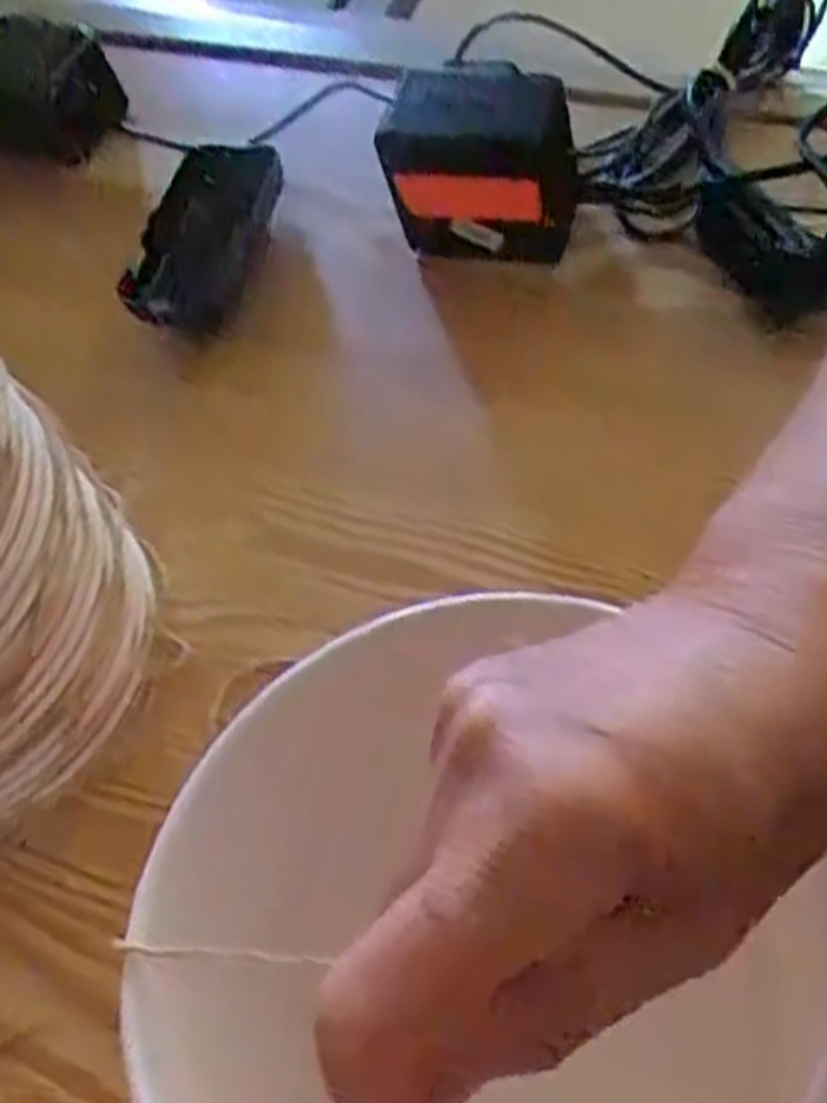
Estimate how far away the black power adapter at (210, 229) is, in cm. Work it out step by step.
Endpoints: (248, 145), (164, 327)
True size ≈ 9.8 cm
Size in pixels = √((248 − 164)² + (327 − 145)²) = 200 px
Focal length ≈ 1150 px
Depth = focal length × true size ÷ size in pixels = 1150 × 9.8 ÷ 200 = 56.4 cm
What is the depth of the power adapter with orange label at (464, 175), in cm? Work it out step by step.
Endpoints: (379, 163), (577, 163)
True size ≈ 9.3 cm
Size in pixels = 577 − 379 = 198 px
Depth = focal length × true size ÷ size in pixels = 1150 × 9.3 ÷ 198 = 54.0 cm
